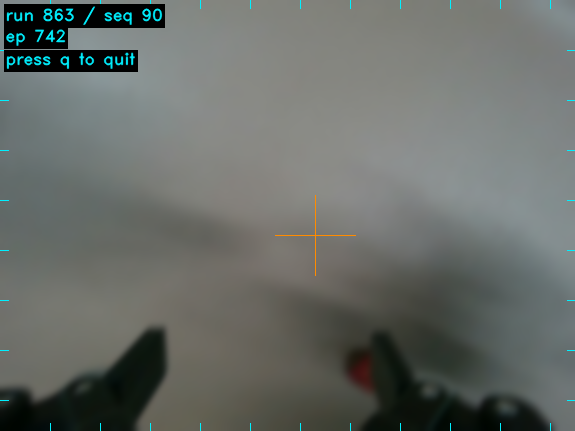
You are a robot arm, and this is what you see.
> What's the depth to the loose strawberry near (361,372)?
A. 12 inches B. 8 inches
A. 12 inches
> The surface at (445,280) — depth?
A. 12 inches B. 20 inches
A. 12 inches
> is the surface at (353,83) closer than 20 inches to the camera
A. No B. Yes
B. Yes
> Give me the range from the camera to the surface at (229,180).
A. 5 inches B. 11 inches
B. 11 inches
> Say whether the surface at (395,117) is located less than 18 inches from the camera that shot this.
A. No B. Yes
B. Yes
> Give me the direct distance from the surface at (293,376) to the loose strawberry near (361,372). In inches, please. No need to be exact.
2 inches.
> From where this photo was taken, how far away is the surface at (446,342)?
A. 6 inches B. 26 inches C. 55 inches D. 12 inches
D. 12 inches
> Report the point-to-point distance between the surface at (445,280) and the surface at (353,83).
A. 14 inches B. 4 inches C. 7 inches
C. 7 inches
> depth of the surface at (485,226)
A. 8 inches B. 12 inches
B. 12 inches
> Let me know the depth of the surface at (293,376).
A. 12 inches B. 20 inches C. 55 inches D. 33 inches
A. 12 inches
